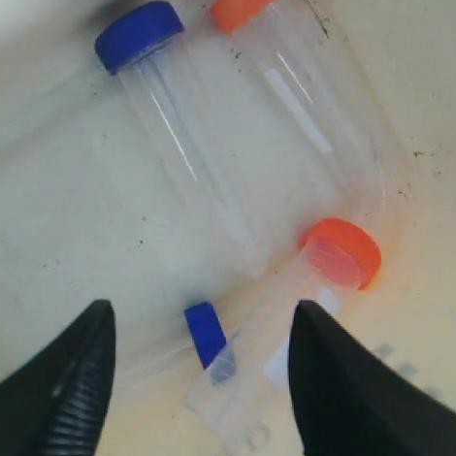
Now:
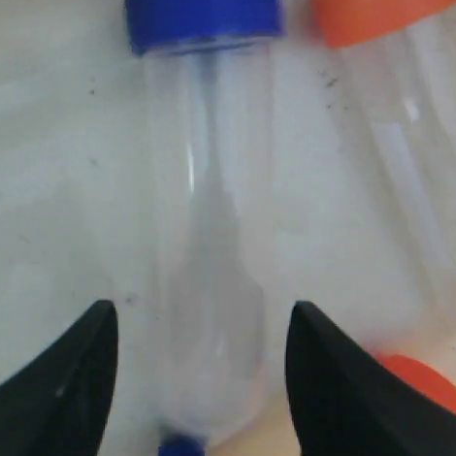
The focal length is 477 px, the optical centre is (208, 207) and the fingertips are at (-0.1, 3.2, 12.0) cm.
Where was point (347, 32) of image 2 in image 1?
[231, 22]
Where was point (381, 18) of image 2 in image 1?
[245, 10]
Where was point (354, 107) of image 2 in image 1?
[253, 67]
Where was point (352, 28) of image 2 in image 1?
[233, 19]
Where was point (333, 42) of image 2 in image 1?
[226, 30]
